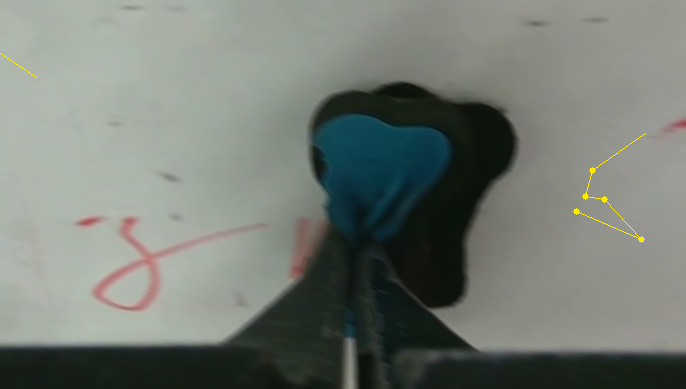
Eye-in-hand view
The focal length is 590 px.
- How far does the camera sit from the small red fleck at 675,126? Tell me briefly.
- Roughly 140 millimetres from the viewpoint.
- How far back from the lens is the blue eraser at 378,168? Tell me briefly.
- The camera is 125 millimetres from the blue eraser at 378,168.
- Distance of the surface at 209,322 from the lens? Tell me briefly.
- That's 195 millimetres.
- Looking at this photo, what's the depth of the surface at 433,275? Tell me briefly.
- That's 149 millimetres.
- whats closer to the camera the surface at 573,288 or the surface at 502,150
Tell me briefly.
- The surface at 502,150 is closer to the camera.
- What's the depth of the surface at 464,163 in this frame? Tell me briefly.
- 127 millimetres or so.
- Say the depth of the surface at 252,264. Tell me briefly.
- Its depth is about 179 millimetres.
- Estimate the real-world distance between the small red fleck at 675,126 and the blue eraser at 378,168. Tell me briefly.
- Approximately 75 millimetres.
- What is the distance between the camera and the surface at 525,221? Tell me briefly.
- Depth: 157 millimetres.
